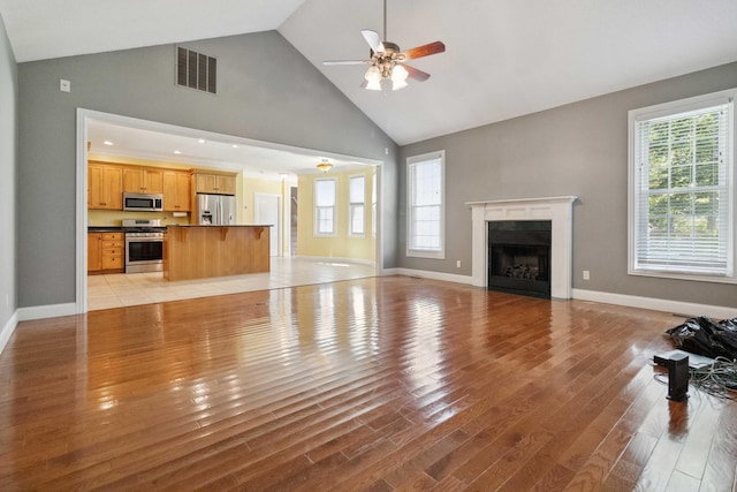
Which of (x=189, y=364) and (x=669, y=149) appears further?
(x=669, y=149)

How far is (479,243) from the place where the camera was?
6188 mm

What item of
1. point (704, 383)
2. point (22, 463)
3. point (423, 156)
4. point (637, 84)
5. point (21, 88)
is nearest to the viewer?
point (22, 463)

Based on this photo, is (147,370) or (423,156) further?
(423,156)

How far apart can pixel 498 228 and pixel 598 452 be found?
4.67 meters

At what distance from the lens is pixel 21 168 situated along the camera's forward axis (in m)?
3.80

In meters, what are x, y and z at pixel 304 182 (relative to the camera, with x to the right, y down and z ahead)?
(-2.04, -2.02, 11.27)

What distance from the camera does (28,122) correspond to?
150 inches

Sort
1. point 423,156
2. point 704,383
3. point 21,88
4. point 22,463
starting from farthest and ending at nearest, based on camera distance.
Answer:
1. point 423,156
2. point 21,88
3. point 704,383
4. point 22,463

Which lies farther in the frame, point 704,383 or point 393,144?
point 393,144

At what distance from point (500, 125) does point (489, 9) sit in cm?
208

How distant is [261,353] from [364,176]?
7636 mm

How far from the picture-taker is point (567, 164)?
5172 millimetres

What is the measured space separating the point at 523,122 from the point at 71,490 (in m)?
6.33

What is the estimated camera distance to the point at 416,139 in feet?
24.1

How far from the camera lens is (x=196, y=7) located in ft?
12.9

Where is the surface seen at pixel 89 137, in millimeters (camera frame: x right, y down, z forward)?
(-5325, -2064, 6734)

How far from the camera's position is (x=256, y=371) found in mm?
2500

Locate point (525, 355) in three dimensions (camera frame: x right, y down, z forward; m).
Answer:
(1.26, 0.88, 2.84)

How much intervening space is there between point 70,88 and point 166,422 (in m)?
4.24

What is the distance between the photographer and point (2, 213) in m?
3.06

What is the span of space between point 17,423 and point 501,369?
113 inches

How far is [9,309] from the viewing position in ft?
11.0
